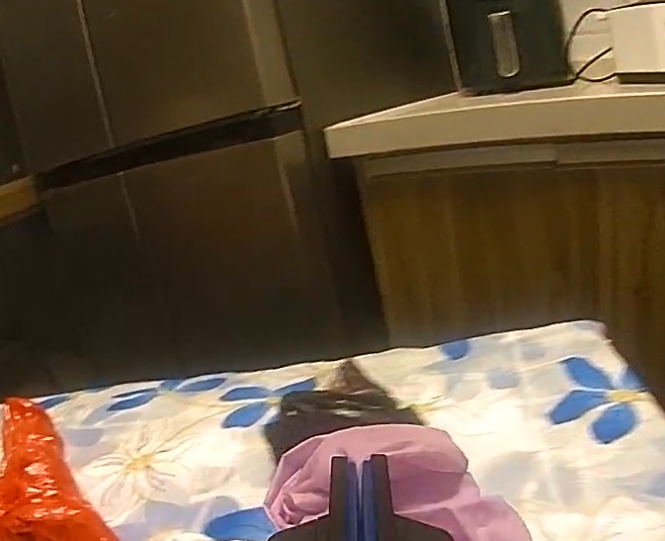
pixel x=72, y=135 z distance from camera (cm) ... 108.1
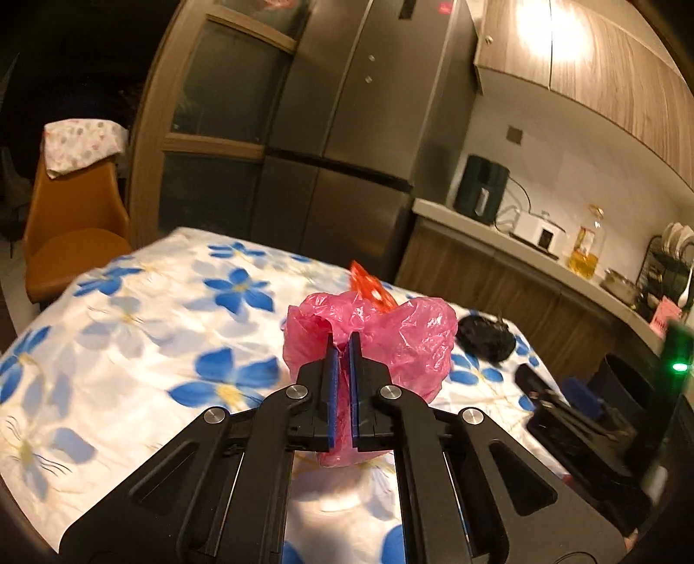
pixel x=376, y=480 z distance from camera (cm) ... 14.6
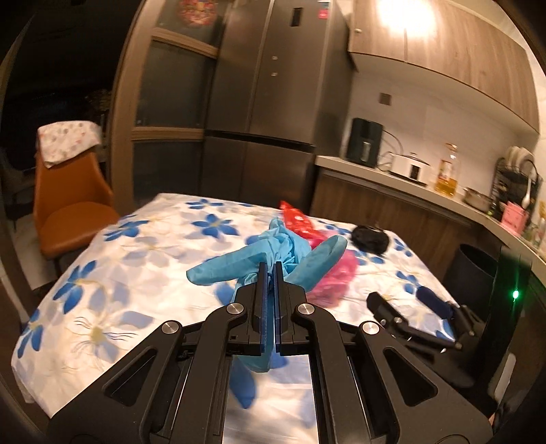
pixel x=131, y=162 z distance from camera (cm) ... 89.0
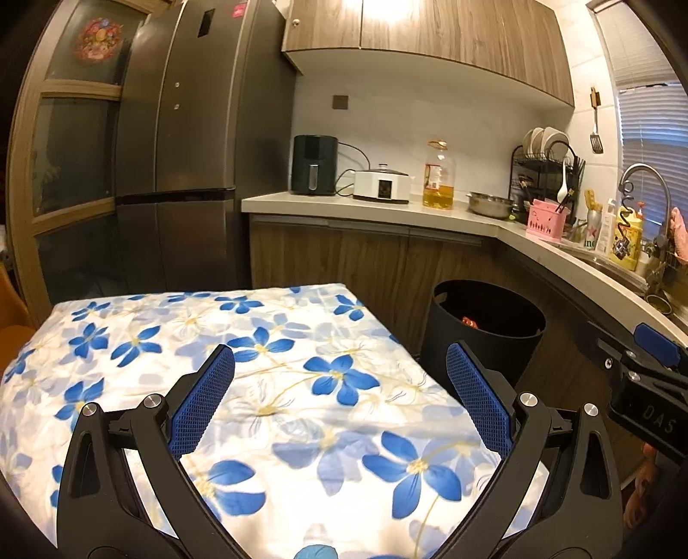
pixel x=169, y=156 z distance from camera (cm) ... 76.7
